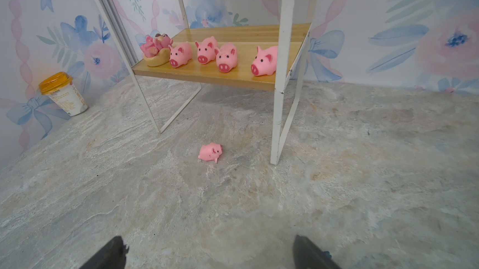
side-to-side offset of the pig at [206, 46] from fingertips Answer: Left 1.2 centimeters.
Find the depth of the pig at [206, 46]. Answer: 29.4 centimeters.
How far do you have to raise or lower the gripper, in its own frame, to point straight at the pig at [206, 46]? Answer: Up 8.1 centimeters.
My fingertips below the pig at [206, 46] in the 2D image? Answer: Yes.
